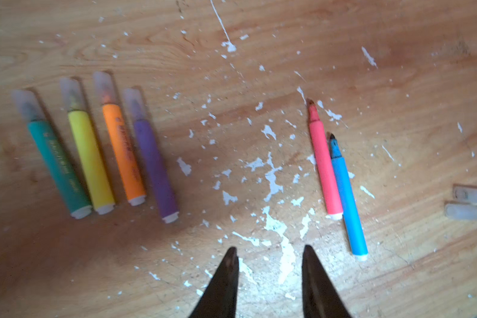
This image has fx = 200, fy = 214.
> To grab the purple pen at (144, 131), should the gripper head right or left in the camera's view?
left
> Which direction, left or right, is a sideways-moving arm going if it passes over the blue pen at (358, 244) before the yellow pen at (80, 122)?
left
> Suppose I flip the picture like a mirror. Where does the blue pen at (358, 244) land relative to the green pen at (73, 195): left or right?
left
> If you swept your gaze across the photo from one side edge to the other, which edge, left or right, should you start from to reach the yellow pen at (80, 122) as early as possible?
left
